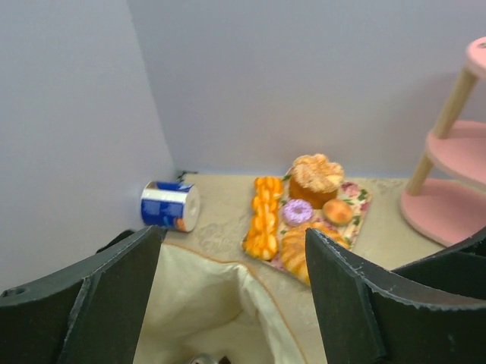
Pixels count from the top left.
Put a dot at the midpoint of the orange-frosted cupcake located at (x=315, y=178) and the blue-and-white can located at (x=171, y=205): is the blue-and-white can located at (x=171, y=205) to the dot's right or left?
Left
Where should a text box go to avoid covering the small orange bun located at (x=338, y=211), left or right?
Left
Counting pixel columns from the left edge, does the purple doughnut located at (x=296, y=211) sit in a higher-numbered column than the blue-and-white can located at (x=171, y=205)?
Yes
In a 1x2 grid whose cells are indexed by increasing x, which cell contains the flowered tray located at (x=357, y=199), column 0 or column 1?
Column 1
